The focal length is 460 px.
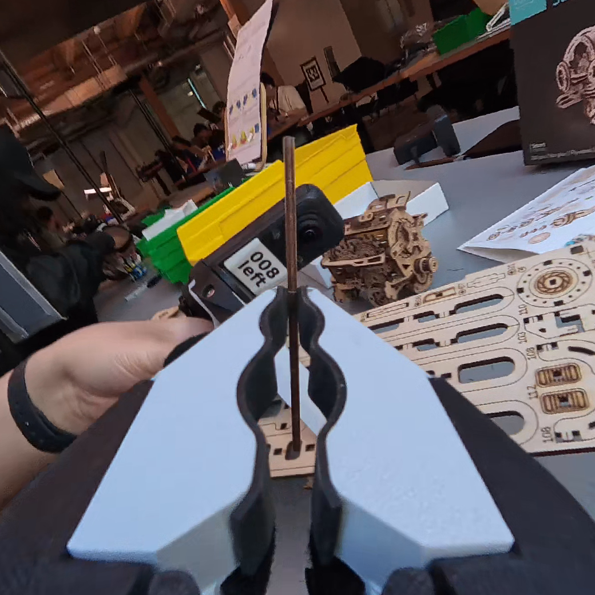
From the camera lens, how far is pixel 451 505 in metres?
0.068

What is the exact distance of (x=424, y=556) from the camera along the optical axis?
6.1 cm

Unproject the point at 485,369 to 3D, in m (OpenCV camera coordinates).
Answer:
(0.075, 0.030, 0.183)

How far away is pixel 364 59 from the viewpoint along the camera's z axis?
2478mm

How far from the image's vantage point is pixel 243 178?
138.9 cm

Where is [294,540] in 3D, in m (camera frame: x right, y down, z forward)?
(-0.001, 0.133, 0.240)

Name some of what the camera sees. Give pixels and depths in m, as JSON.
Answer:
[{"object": "thin wooden strip", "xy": [289, 231], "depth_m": 0.154}]

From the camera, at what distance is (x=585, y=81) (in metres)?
0.411

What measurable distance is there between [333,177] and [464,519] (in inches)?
27.23

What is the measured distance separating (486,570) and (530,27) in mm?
511

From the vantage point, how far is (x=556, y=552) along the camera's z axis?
0.200ft

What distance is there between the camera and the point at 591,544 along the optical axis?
0.062 meters

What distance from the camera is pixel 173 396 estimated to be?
0.294ft
